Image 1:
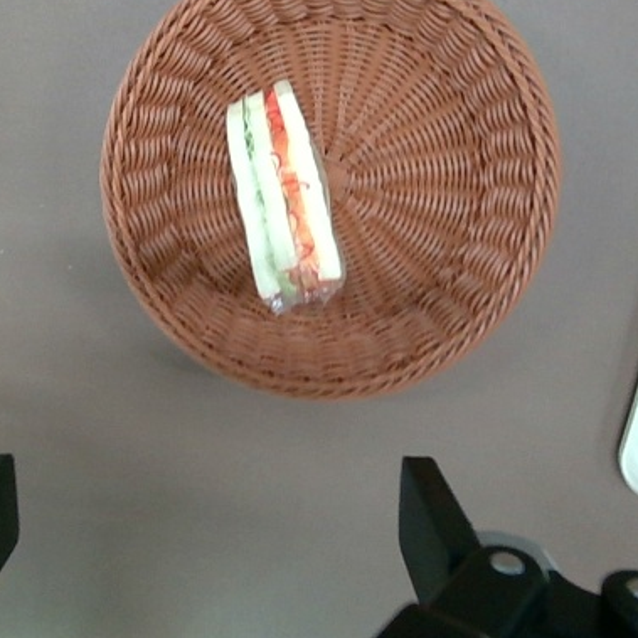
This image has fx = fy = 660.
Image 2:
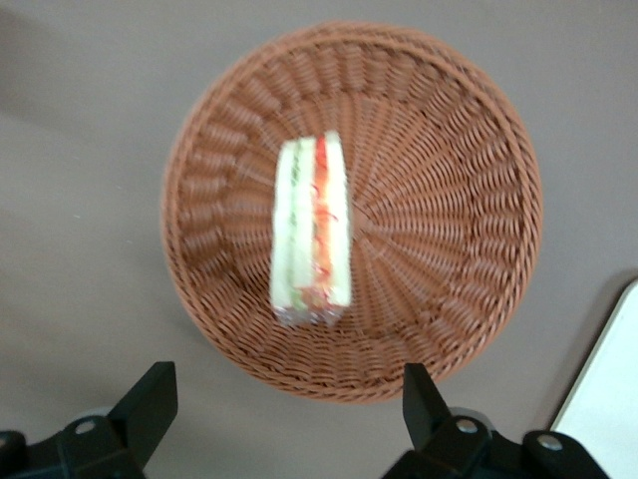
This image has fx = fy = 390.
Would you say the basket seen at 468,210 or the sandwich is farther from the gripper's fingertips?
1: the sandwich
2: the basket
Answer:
2
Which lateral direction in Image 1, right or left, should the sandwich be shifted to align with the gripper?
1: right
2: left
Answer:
2
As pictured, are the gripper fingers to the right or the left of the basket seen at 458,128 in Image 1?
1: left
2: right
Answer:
1
